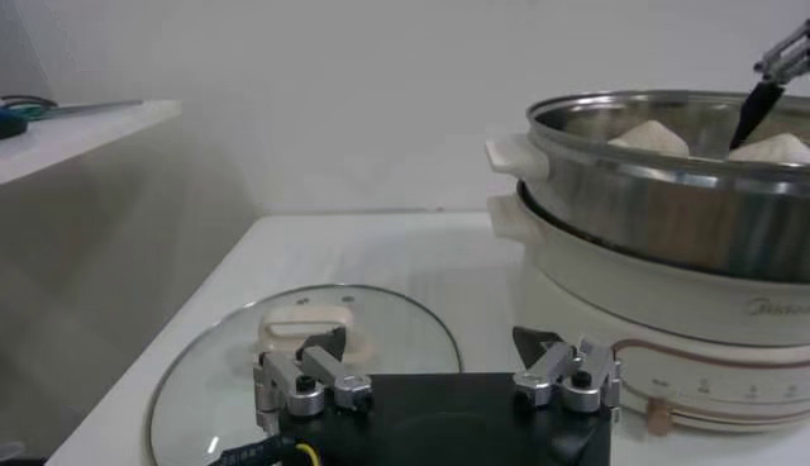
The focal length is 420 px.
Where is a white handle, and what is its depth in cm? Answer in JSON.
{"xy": [519, 161], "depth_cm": 33.8}
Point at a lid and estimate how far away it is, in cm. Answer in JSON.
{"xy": [400, 342], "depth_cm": 43.2}
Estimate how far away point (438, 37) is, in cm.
61.1
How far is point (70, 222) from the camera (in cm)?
76.9
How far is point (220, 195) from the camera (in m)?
0.738
